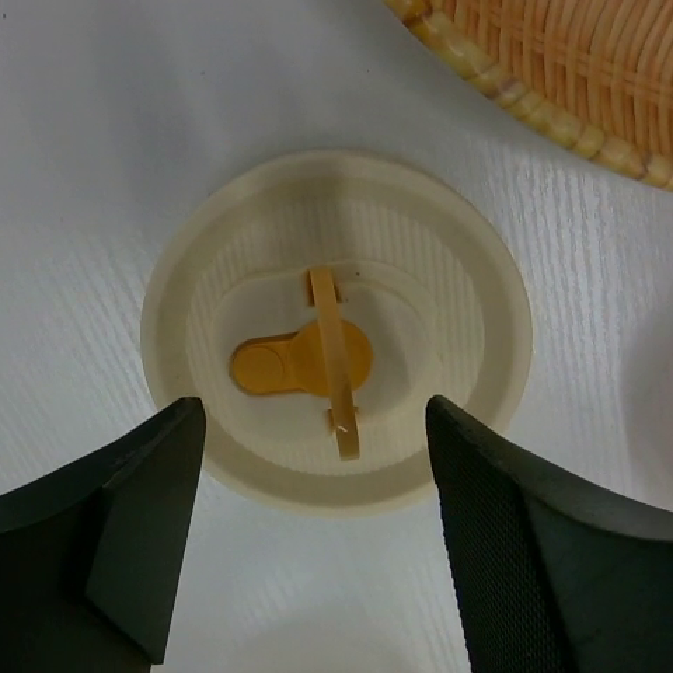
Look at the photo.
The fingertips would draw level with the round cream lid at <429, 300> after a forward move of 0.028 meters.
I need to move sideways to line up with the round cream lid at <429, 300>, and the move is 0.034 meters to the right.
